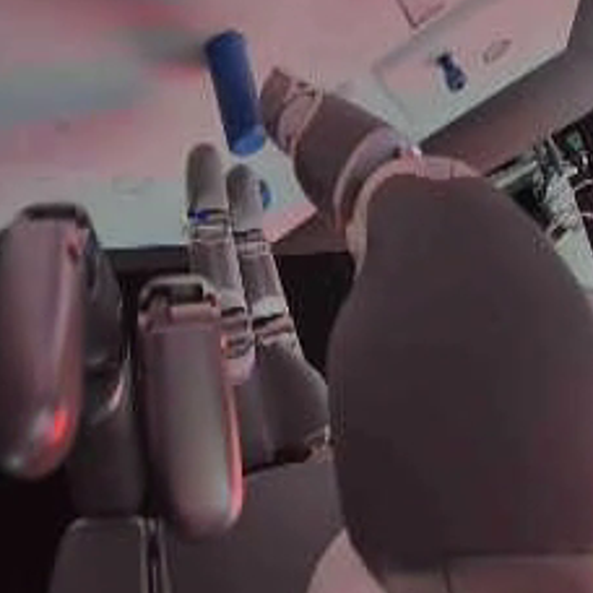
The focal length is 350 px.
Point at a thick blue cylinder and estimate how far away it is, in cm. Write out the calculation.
Pixel: (227, 53)
Edge pixels: (223, 35), (249, 154)
Span in the image = √((249 - 223)² + (154 - 35)²) = 122 px
Real span ≈ 4.1 cm
Distance = focal length × real span / span in the image = 350 × 4.1 / 122 = 11.8 cm
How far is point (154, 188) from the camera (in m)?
0.211
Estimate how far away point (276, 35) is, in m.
0.146
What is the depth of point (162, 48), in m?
0.122
